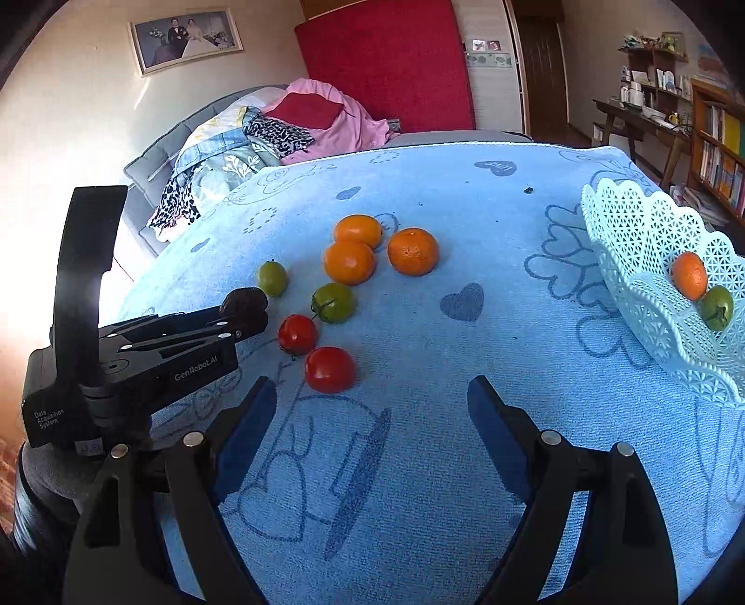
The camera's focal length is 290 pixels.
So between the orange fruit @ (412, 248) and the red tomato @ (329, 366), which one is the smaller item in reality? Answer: red tomato
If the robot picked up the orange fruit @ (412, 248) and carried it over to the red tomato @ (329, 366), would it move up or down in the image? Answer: down
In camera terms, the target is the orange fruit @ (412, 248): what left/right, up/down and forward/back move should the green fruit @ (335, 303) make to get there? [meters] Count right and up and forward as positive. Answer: (0.055, 0.040, 0.014)
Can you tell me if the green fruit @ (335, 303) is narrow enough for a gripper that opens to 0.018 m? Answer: No
